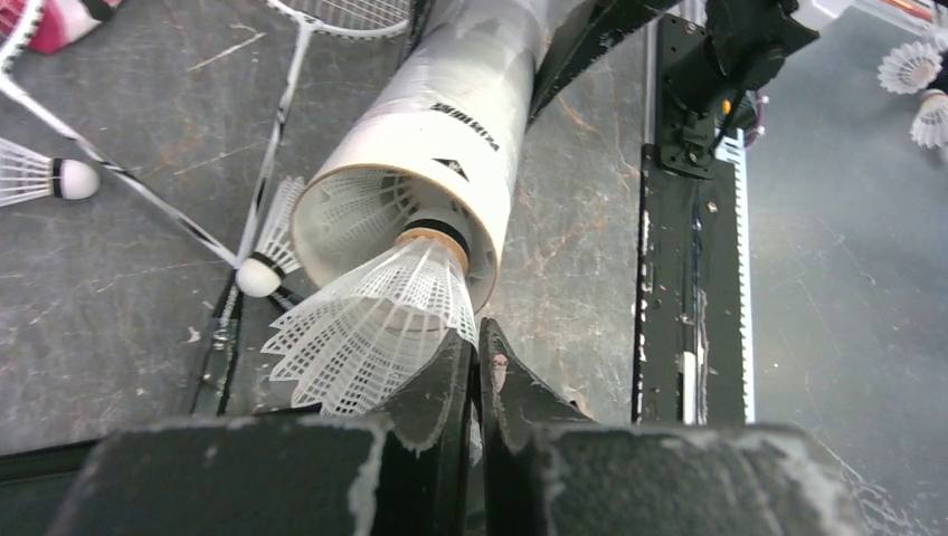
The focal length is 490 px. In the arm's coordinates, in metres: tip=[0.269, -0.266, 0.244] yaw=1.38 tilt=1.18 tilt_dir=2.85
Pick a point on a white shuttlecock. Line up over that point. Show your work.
White shuttlecock: pixel (37, 175)
Spot straight below the gripper: (402, 378)
Error right in the image ≈ -0.240 m
Error up in the image ≈ 0.122 m
Image right, in the arm's axes = (cos(yaw), sin(yaw)) = (cos(1.38), sin(1.38)) = (0.190, 0.982)
Image up, in the arm's axes = (-sin(yaw), cos(yaw)) = (-0.982, 0.190)
Move = error right · image right + error up · image up = -0.240 · (0.190, 0.982) + 0.122 · (-0.982, 0.190) = (-0.165, -0.212) m
Target = tip + move = (0.269, -0.266) + (-0.165, -0.212) = (0.104, -0.478) m
Distance to move = √((-0.165)² + (-0.212)²) = 0.269 m
Lined up to begin with (within 0.02 m)? 0.269 ≥ 0.02, so no
